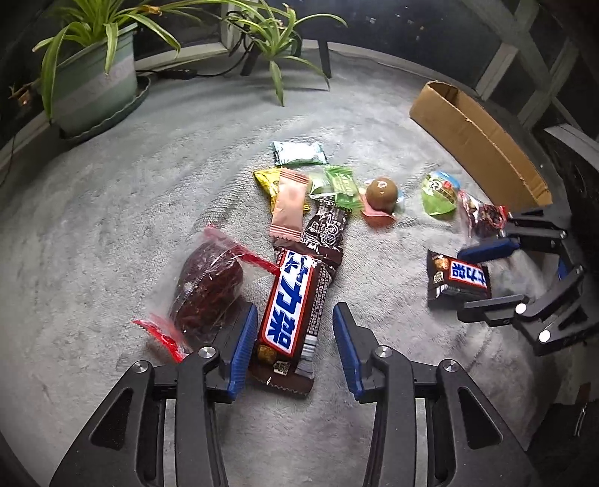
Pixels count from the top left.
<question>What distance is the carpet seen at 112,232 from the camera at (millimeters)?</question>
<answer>130 millimeters</answer>
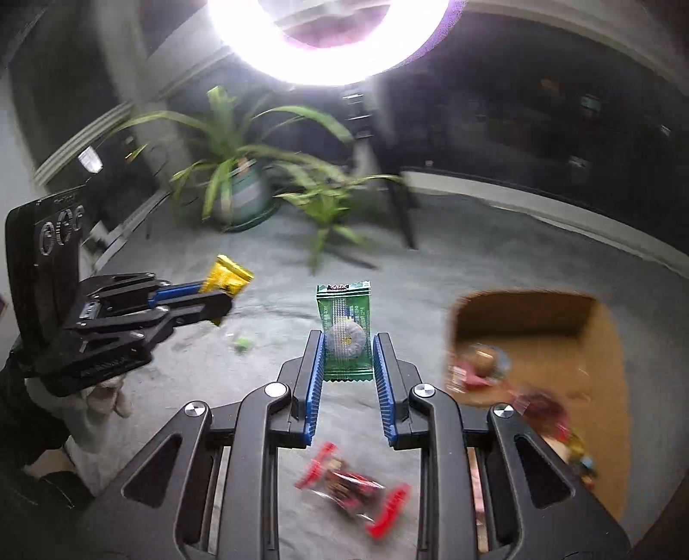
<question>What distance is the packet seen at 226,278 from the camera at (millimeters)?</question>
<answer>186 millimeters</answer>
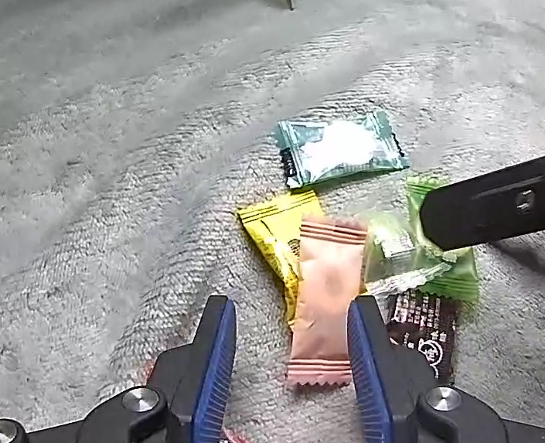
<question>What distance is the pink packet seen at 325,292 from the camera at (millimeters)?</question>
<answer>133 millimeters</answer>
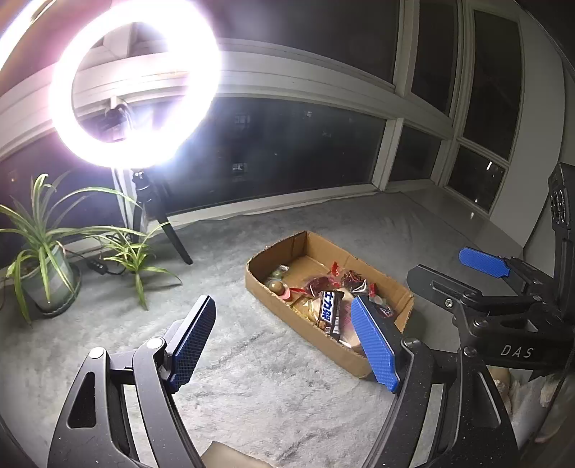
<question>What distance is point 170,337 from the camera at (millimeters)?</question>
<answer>74 millimeters</answer>
